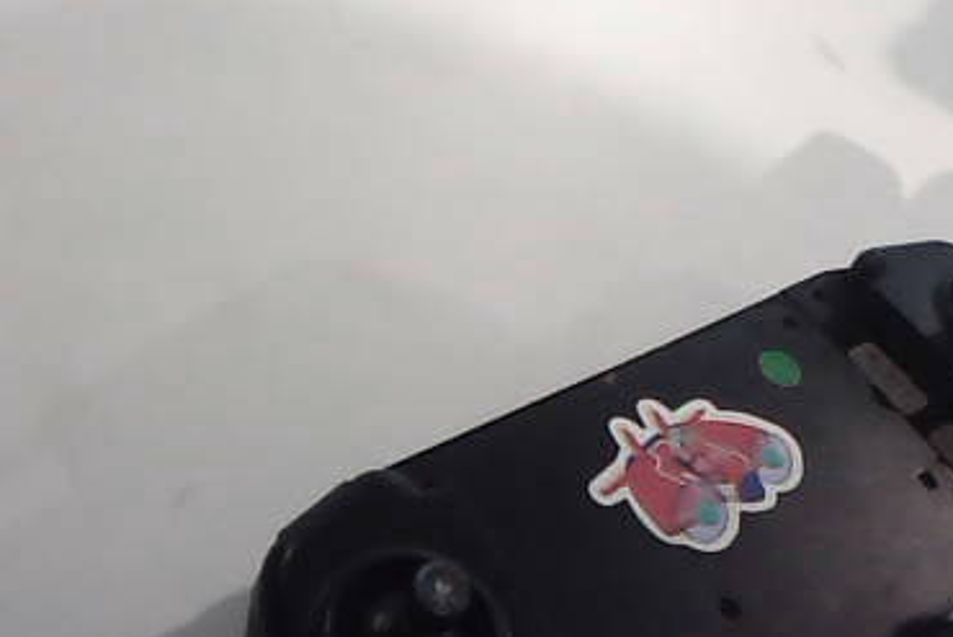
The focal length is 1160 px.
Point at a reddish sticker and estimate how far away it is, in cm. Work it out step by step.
Position in the image: (694, 468)
Edge pixels: (619, 448), (776, 501)
Apparent size = sqrt((776 - 619)^2 + (501 - 448)^2) = 166 px
Actual size: about 3.5 cm
Distance from the camera = focal length * actual size / apparent size = 1160 * 3.5 / 166 = 24.5 cm
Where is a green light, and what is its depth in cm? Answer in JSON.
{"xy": [779, 364], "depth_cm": 26.9}
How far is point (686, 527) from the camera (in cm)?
23.2
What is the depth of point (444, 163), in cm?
32.6
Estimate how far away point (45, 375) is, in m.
0.250
